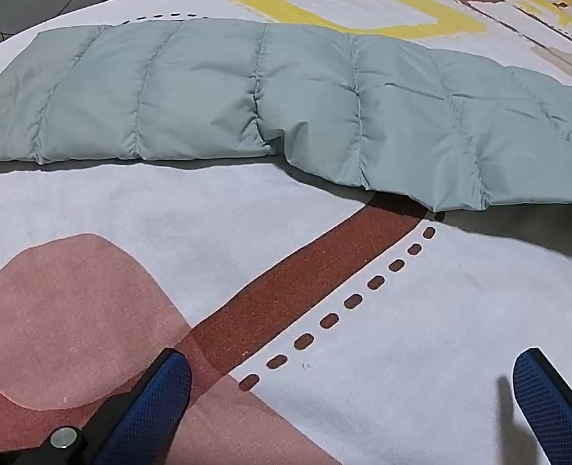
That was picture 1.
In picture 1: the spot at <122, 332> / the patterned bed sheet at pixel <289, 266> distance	2.3 in
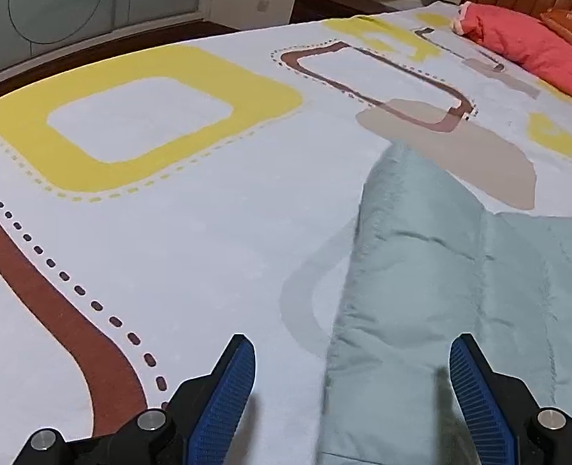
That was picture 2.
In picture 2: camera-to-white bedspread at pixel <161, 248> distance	7.9 in
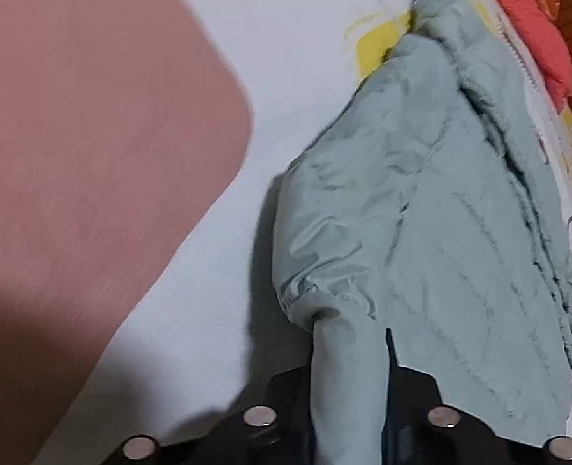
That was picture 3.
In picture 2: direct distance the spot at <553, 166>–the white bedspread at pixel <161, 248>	18.4 in
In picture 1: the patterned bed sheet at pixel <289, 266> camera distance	5.0 in
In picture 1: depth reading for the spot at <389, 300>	4.8 in
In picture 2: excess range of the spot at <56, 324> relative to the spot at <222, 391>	2.5 in
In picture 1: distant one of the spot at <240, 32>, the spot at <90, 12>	the spot at <90, 12>
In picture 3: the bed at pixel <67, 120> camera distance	3.8 in
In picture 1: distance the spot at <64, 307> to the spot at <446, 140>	6.3 in
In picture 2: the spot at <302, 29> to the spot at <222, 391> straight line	24.4 in
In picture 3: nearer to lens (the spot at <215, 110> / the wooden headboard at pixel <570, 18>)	the spot at <215, 110>
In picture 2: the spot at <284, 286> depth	7.8 in
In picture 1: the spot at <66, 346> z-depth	4.1 in
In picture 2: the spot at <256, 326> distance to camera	7.0 in
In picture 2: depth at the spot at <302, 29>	23.2 in
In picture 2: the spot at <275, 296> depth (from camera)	7.6 in
